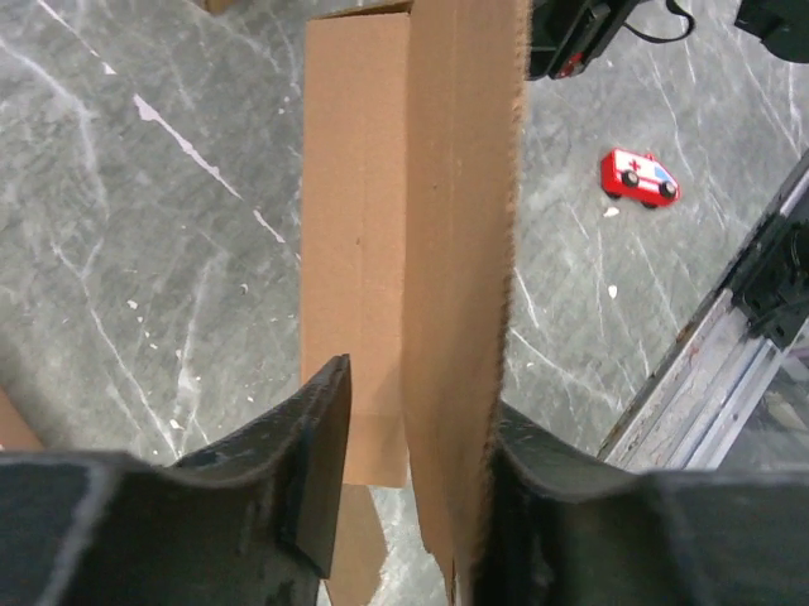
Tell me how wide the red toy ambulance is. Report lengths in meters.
about 0.040 meters
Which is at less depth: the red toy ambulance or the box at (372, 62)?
the box
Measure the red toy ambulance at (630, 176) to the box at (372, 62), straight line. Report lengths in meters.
about 0.286 meters
